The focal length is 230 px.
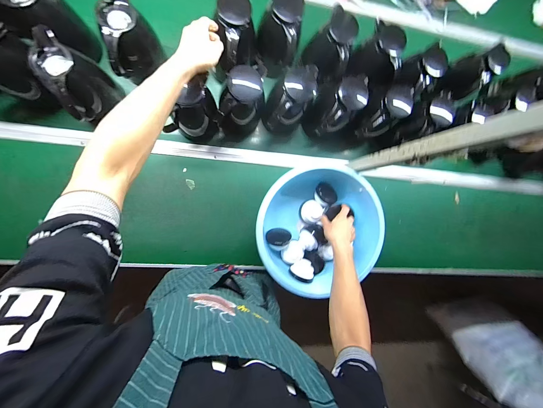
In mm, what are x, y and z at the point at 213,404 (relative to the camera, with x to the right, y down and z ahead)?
(-49, 168, 197)

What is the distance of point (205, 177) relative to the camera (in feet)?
2.355

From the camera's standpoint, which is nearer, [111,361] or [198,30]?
[111,361]

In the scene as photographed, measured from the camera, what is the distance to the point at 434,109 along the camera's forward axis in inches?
24.71

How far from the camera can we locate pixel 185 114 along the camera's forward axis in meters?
0.595

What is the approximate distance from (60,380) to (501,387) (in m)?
2.340

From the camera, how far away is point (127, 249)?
682 mm

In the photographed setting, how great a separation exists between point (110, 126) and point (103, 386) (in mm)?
293

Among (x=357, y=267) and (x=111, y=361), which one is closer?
(x=111, y=361)

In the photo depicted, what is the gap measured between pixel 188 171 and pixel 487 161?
3.706ft

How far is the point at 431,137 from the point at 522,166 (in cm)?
82.8

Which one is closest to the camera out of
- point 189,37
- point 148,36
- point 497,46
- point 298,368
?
point 298,368

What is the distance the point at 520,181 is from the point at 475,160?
0.717 feet

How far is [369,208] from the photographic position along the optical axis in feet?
2.335

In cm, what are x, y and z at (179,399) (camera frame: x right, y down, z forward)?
(-7.6, 16.2, 19.4)

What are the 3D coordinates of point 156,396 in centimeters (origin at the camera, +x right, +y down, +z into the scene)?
(-8.7, 14.6, 17.7)

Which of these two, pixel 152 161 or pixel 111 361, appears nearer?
pixel 111 361

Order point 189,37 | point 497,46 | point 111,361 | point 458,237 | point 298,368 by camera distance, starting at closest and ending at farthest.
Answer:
point 111,361, point 298,368, point 189,37, point 497,46, point 458,237

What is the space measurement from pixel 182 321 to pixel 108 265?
0.108 meters

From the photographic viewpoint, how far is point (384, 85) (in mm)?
658

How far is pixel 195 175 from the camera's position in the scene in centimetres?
71.3

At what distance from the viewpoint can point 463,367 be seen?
1657 millimetres

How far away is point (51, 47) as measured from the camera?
0.495 metres
